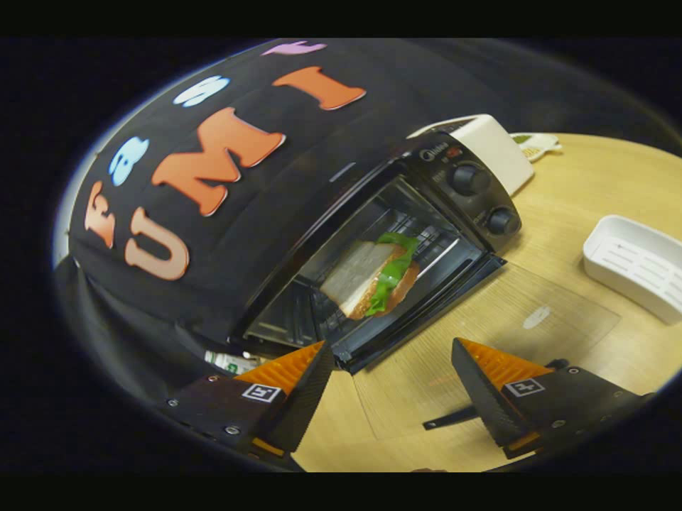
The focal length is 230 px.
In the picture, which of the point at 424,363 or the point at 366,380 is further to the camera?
the point at 366,380

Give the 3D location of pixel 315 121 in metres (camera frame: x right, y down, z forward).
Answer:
(-0.083, -0.378, 0.488)

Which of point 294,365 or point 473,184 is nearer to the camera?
point 294,365

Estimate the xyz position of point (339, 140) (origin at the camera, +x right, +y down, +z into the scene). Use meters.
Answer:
(-0.018, -0.331, 0.520)

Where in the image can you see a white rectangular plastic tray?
[647, 266]

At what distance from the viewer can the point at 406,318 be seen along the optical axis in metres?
0.274

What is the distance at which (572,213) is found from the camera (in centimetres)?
17.5

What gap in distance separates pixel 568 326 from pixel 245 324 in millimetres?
334

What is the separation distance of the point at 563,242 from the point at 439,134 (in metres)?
0.196

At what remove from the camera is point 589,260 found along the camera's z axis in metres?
0.109

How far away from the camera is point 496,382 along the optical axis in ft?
0.233

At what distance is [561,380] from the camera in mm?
48

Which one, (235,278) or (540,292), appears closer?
(540,292)

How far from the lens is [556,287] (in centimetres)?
15.7

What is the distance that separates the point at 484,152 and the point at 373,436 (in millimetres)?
472

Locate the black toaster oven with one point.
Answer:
(384,241)

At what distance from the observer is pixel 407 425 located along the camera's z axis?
0.195 m

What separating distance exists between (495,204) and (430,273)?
0.127 metres

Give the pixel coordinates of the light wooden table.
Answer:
(626, 184)

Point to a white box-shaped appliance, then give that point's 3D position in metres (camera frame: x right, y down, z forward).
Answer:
(498,145), at (0.211, -0.187, 0.240)

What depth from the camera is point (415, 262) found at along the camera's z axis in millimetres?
257
